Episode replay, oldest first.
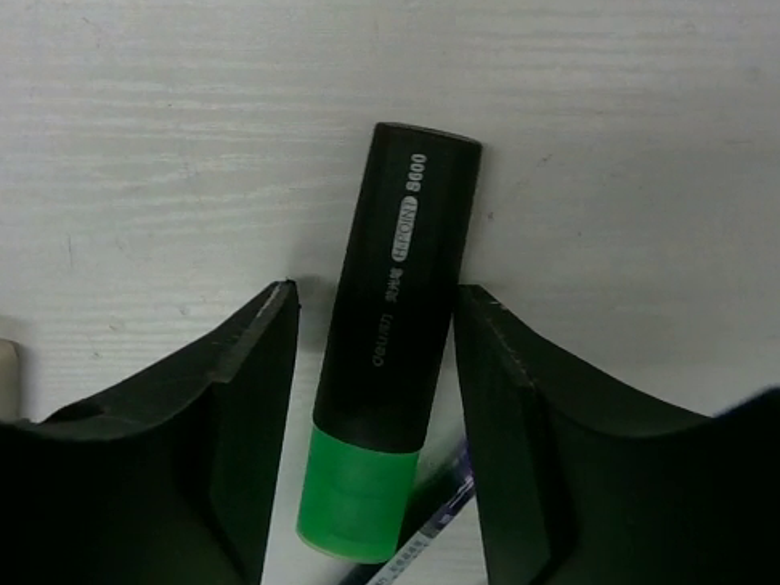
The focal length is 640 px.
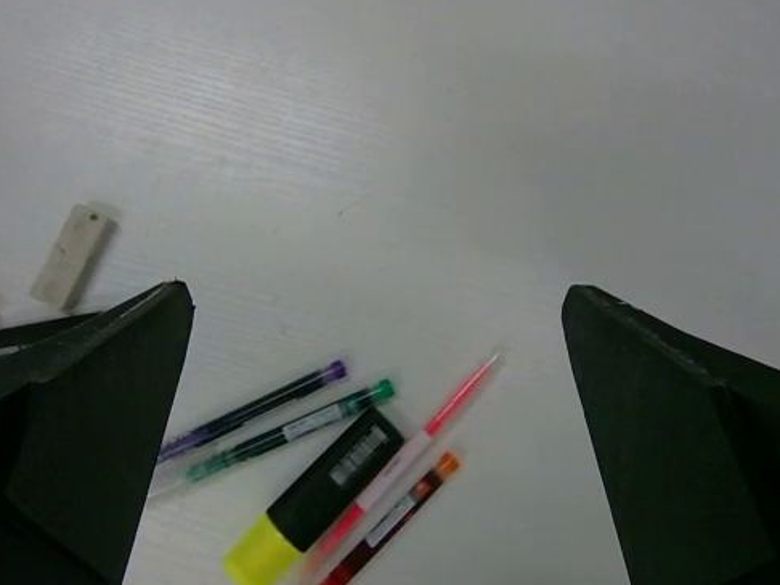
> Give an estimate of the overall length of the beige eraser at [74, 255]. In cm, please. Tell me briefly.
The physical length of the beige eraser at [74, 255] comes to roughly 5.5 cm.
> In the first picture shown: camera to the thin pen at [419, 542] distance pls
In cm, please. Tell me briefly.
The thin pen at [419, 542] appears at a camera distance of 16.1 cm.
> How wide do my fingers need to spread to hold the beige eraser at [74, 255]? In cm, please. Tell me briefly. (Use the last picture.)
The real-world width of the beige eraser at [74, 255] is close to 2.2 cm.
